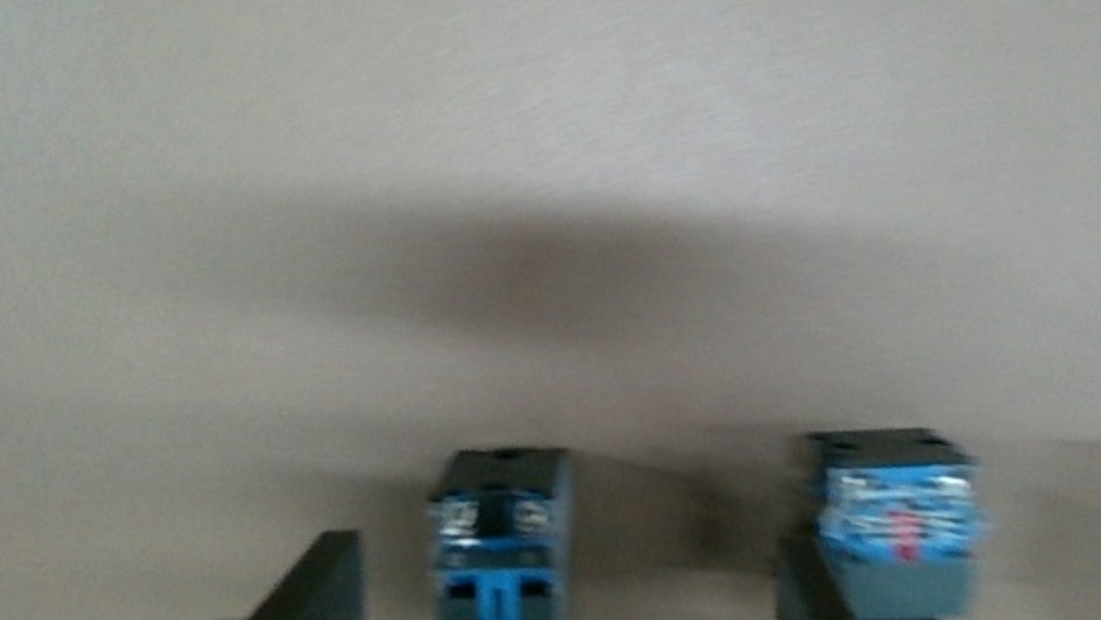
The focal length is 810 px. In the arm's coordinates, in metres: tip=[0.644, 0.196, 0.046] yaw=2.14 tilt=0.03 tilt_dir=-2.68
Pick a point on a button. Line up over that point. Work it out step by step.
Button: pixel (500, 602)
Spot straight below the gripper: (586, 478)
Error right in the picture ≈ -0.019 m
Error up in the picture ≈ -0.017 m
Picture right, in the arm's axes = (cos(yaw), sin(yaw)) = (cos(2.14), sin(2.14)) = (-0.539, 0.842)
Picture up, in the arm's axes = (-sin(yaw), cos(yaw)) = (-0.842, -0.539)
Move = error right · picture right + error up · picture up = -0.019 · (-0.539, 0.842) + (-0.017) · (-0.842, -0.539) = (0.025, -0.007) m
Target = tip + move = (0.644, 0.196) + (0.025, -0.007) = (0.669, 0.189) m
Length of the move = √(0.025² + (-0.007)²) = 0.026 m
Lined up before moving (within 0.02 m)? 0.026 ≥ 0.02, so no
